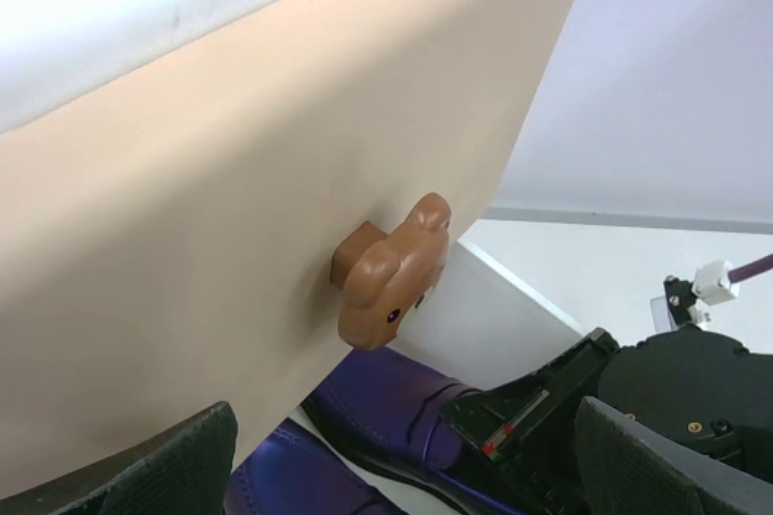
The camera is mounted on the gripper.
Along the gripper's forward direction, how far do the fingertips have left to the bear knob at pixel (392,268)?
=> 2.3 in
